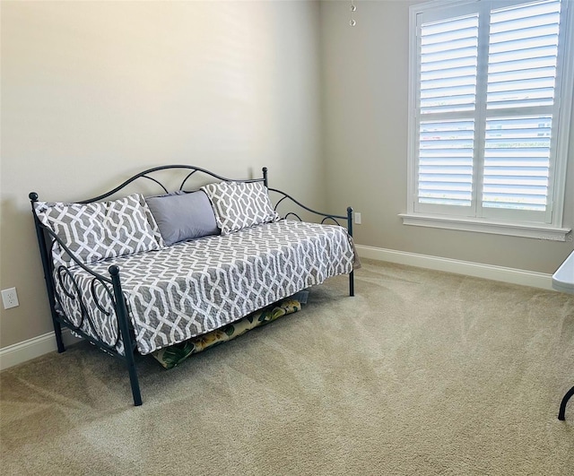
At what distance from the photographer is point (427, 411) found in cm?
187

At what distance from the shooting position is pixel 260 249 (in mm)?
2654

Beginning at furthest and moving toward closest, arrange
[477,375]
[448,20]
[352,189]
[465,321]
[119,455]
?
1. [352,189]
2. [448,20]
3. [465,321]
4. [477,375]
5. [119,455]

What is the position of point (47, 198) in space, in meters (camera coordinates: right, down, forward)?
(-1.40, -0.23, 2.54)

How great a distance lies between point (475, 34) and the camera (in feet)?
10.3

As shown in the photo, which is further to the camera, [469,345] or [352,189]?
[352,189]

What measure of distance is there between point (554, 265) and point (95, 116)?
3317 mm

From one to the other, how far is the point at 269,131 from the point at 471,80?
1.65 metres

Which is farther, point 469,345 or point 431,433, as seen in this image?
point 469,345

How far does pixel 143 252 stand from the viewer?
8.73 ft

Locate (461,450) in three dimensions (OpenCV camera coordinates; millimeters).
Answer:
(660, 804, 1637)

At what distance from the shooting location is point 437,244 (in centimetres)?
371

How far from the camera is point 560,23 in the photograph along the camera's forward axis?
9.21 ft

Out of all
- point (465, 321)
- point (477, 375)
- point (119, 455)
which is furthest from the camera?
point (465, 321)

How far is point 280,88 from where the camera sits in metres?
3.83

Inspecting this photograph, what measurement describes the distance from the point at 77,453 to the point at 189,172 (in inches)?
80.3

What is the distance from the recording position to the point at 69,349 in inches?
104

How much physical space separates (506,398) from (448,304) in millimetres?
1097

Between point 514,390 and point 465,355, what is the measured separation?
0.35m

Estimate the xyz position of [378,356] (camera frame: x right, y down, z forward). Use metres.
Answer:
(0.50, 0.64, 2.36)

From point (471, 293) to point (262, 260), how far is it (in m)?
1.63

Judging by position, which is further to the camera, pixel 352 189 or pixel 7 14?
pixel 352 189

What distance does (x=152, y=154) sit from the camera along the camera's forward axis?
9.90 ft
